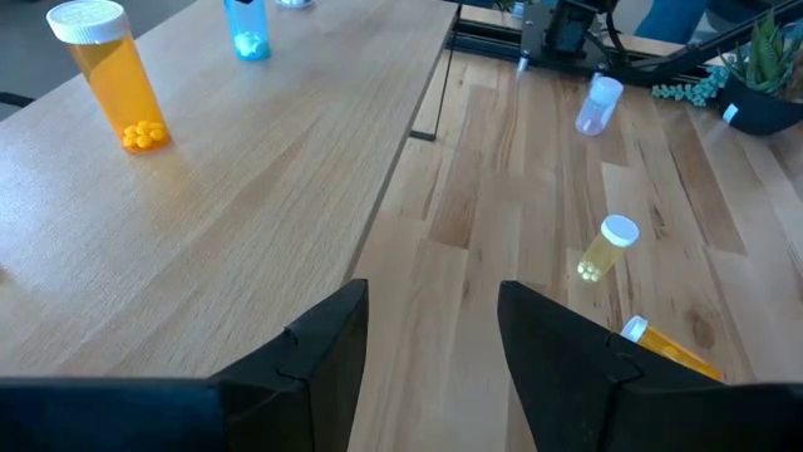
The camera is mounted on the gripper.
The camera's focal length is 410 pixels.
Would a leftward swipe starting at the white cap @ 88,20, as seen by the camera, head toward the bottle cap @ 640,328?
no
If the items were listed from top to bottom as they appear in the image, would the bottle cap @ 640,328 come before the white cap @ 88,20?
no
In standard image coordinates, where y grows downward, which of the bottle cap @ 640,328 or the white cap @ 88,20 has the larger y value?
the bottle cap
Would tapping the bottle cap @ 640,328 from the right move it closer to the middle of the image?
yes
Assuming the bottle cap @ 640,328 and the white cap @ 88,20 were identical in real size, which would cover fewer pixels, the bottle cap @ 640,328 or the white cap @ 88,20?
the bottle cap
